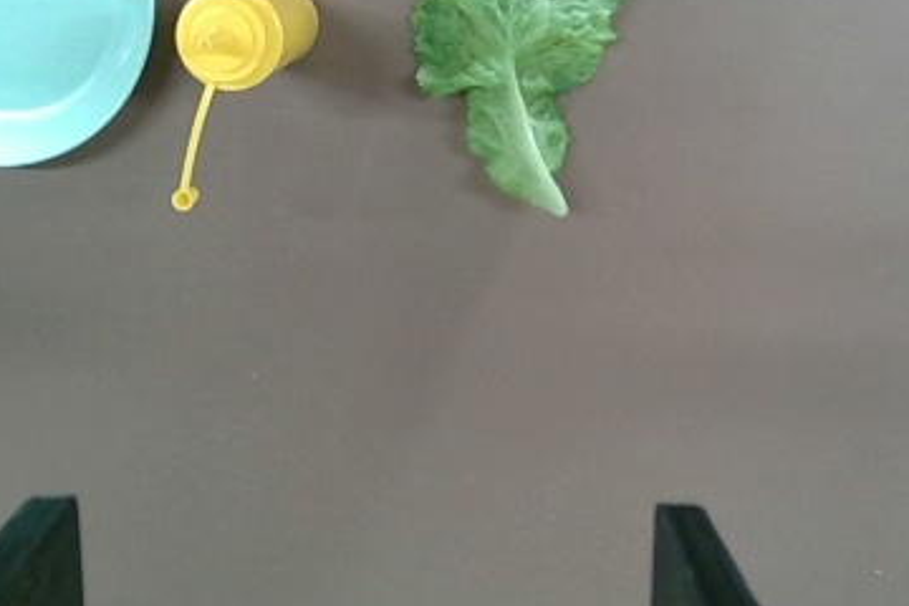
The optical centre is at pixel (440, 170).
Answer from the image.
> Using camera axes x right, y down, z forward, what displacement in centimetres would take the gripper's fingertips to the yellow squeeze bottle?
(-7.5, -12.1, 25.7)
> From the gripper's fingertips, what is the position of the green lettuce leaf, in centimetres? Axes: x right, y down, z forward.
(5.6, -15.5, 38.4)
